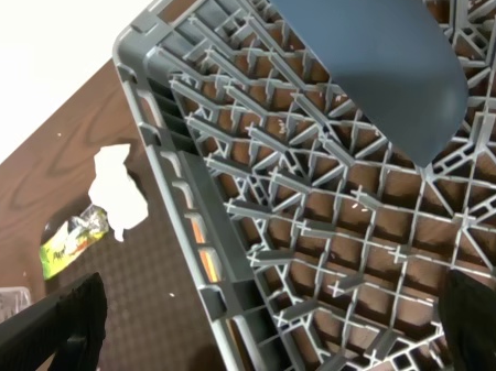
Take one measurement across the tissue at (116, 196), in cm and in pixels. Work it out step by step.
Actual span ≈ 11.8 cm
Edges: (102, 148), (126, 228)
Span in pixels = √((126 - 102)² + (228 - 148)²) = 84 px
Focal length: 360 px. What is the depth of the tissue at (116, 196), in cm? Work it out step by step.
Distance = focal length × actual span / span in pixels = 360 × 11.8 / 84 = 50.6 cm
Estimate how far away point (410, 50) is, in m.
0.16
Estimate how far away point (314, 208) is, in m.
0.38
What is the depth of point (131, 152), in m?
0.51
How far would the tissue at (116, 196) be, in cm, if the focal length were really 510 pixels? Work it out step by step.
Distance = focal length × actual span / span in pixels = 510 × 11.8 / 84 = 71.6 cm
